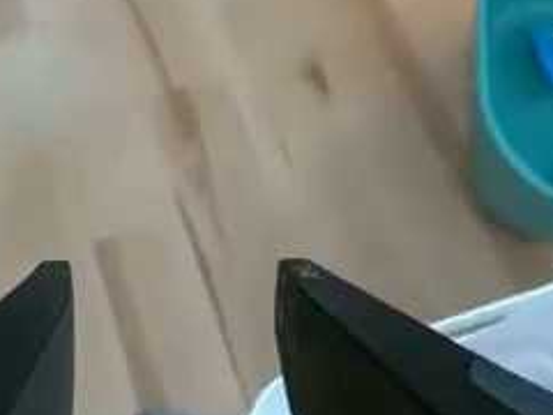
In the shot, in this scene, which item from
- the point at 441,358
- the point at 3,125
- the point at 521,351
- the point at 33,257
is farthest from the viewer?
the point at 3,125

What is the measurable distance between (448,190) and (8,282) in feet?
0.67

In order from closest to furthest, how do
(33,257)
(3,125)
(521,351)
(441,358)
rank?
(441,358), (521,351), (33,257), (3,125)

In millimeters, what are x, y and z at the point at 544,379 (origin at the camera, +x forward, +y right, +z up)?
(316, 100, -65)

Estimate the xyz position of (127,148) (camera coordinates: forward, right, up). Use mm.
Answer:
(361, -73, 29)

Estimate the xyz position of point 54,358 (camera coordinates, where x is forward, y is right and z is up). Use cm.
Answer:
(7.9, -2.4, -1.6)

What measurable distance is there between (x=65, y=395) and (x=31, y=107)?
1.001ft

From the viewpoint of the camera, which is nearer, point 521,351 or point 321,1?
point 521,351

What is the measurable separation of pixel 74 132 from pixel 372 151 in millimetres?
143

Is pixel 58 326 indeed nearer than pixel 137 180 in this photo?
Yes

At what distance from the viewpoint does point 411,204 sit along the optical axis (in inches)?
13.78

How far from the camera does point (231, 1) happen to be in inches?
15.32

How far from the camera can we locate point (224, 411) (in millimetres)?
319

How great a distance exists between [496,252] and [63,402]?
279mm

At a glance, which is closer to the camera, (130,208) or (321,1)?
(130,208)

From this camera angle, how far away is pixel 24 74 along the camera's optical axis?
37.6 cm

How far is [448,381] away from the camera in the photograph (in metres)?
0.07

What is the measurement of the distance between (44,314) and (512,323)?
22.1cm

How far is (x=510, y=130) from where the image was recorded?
35.7cm

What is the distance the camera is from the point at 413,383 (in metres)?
0.07

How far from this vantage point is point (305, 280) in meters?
0.10

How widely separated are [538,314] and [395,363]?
0.688ft

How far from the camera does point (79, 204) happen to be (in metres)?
0.35
